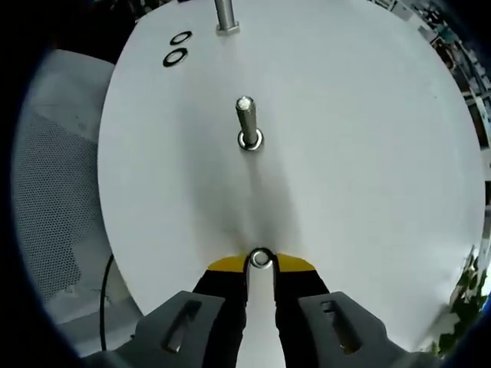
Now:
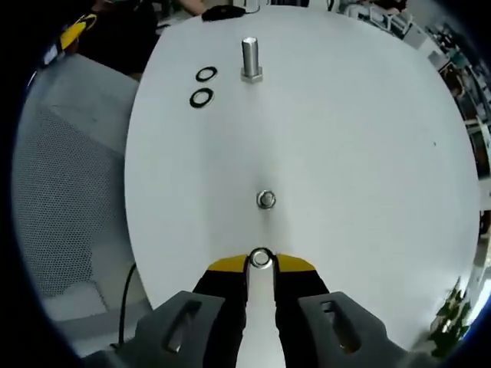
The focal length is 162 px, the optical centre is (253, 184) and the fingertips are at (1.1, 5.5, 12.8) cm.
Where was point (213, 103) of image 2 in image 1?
[187, 60]
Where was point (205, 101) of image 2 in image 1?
[179, 58]
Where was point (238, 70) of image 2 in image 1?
[213, 28]
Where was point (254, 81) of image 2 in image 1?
[230, 33]
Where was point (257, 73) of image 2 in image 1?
[233, 25]
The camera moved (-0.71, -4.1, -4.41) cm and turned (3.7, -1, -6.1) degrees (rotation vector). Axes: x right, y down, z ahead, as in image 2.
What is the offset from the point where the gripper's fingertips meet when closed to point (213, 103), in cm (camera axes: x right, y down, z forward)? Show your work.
In image 1: (187, 60)
Lens distortion: too large to triangulate
Depth by eye ≈ 19.6 cm
Right of the camera ≈ -5.4 cm
Down from the camera ≈ -11.0 cm
Offset = (right, down, depth) - fingertips = (-5.4, -11.0, 19.6) - (1.1, 5.5, 12.8) = (-6.5, -16.5, 6.8) cm
Between the fingers? no
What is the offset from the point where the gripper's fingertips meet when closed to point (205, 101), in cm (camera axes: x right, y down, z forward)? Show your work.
In image 1: (179, 58)
Lens distortion: too large to triangulate
Depth by eye ≈ 19.6 cm
Right of the camera ≈ -6.6 cm
Down from the camera ≈ -11.5 cm
Offset = (right, down, depth) - fingertips = (-6.6, -11.5, 19.6) - (1.1, 5.5, 12.8) = (-7.7, -17.0, 6.8) cm
Between the fingers? no
